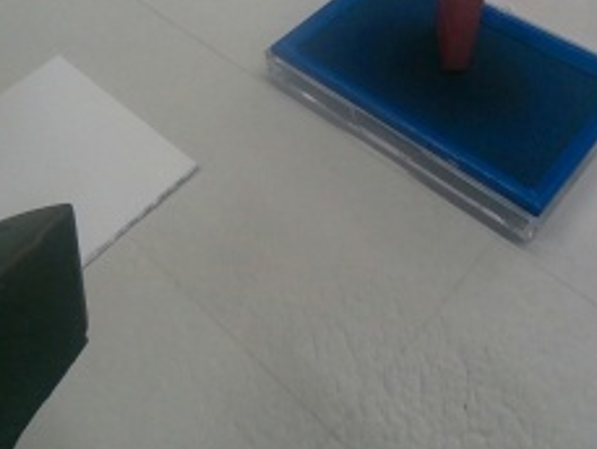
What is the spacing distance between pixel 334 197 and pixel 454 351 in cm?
7.4

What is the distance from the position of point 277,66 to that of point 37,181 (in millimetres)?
114

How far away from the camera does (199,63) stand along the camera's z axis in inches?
10.59

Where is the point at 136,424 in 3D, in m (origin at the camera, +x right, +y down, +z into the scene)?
(-0.052, 0.064, 0.188)

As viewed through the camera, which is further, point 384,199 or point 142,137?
point 142,137

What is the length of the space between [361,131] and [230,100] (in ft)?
0.20

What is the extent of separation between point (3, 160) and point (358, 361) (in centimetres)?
17.5

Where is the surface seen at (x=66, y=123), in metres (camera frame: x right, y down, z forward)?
(-0.105, -0.046, 0.256)

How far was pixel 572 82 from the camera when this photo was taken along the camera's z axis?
0.743 feet

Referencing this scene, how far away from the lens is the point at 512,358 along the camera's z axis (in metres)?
0.19

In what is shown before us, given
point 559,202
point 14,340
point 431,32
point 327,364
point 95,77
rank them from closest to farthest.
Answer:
point 14,340
point 327,364
point 559,202
point 431,32
point 95,77

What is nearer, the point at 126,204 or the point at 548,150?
the point at 548,150

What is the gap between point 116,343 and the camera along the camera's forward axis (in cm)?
20.2

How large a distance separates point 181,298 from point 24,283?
13.4cm

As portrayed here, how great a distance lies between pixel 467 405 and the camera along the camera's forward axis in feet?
0.60

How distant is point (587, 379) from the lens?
7.21 inches

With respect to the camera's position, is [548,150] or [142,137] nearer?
[548,150]

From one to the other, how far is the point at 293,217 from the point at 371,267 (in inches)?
1.43

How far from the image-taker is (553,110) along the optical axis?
220 mm

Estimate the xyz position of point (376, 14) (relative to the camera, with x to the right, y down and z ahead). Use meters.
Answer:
(0.036, -0.097, 0.255)

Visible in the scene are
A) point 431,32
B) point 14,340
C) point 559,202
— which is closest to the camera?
point 14,340

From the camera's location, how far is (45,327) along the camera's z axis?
0.08 meters

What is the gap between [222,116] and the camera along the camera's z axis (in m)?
0.25
